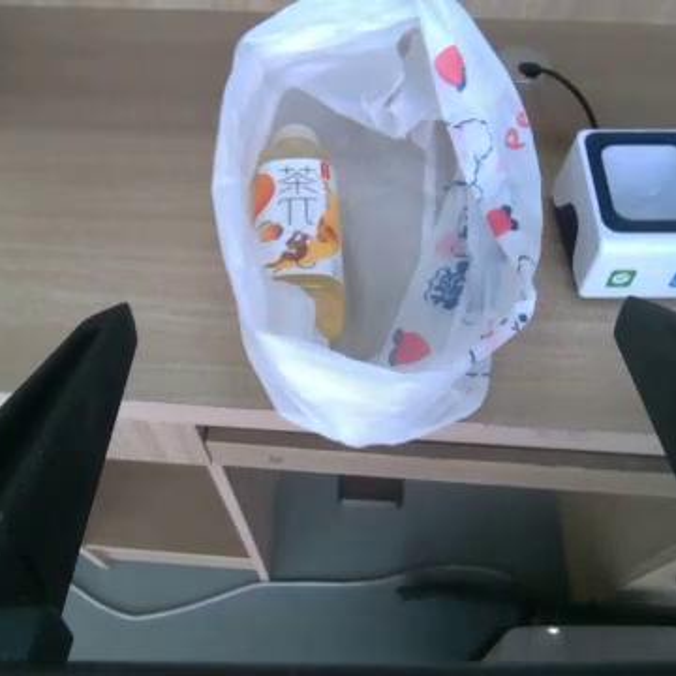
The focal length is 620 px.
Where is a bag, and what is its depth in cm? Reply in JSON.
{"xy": [380, 72], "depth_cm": 49.9}
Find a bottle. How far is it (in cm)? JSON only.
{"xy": [297, 203], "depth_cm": 42.4}
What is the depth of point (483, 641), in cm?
99.3
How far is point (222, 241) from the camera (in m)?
0.37
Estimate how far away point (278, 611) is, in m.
1.01
